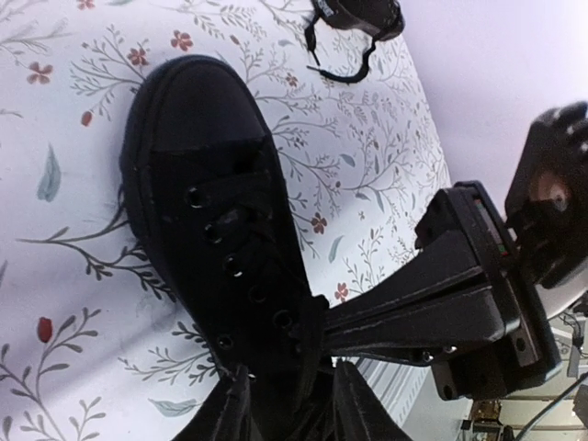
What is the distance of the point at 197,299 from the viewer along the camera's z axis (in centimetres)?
12.5

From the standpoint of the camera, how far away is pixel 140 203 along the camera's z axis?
0.393 feet

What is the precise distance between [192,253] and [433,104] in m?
0.637

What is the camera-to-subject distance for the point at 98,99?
13.1 centimetres

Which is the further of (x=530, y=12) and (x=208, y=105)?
(x=530, y=12)

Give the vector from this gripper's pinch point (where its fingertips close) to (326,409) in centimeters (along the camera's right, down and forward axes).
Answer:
(1.5, 3.3, 2.6)

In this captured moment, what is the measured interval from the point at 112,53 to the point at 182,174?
0.092 metres

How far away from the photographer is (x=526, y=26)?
1.346 ft

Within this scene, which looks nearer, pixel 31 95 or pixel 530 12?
pixel 31 95

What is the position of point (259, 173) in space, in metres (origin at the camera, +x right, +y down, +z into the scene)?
(-0.015, -0.020, 0.147)

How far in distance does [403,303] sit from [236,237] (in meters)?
0.073

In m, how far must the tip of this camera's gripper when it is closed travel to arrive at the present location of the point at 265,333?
0.037

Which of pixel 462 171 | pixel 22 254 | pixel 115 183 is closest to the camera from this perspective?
pixel 22 254

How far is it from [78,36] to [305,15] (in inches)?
9.29

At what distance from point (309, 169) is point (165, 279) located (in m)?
0.150

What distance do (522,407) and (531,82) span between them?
17.189 feet

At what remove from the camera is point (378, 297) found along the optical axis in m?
0.115

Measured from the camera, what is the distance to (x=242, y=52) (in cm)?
21.0

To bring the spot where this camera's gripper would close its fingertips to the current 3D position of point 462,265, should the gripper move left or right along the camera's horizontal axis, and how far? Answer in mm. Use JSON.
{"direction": "right", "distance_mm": 66}

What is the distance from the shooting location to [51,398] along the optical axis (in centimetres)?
9.4

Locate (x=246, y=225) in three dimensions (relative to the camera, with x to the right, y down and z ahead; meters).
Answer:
(-0.019, 0.004, 0.135)

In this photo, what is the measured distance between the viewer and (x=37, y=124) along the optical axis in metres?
0.107

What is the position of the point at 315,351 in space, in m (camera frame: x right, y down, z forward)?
(0.009, 0.051, 0.111)

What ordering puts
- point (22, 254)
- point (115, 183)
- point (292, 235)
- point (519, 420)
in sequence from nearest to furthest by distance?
point (22, 254), point (115, 183), point (292, 235), point (519, 420)

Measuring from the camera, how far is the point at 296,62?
257 millimetres

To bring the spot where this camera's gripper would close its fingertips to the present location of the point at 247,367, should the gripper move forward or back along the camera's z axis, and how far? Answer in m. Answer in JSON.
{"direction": "forward", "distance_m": 0.034}

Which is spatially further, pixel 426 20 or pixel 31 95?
pixel 426 20
